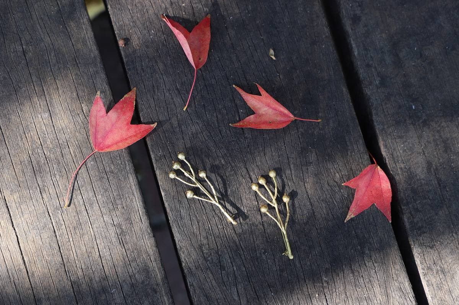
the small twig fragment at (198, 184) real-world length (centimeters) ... 6
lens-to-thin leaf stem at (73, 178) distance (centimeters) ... 30
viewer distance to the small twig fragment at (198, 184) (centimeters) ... 29
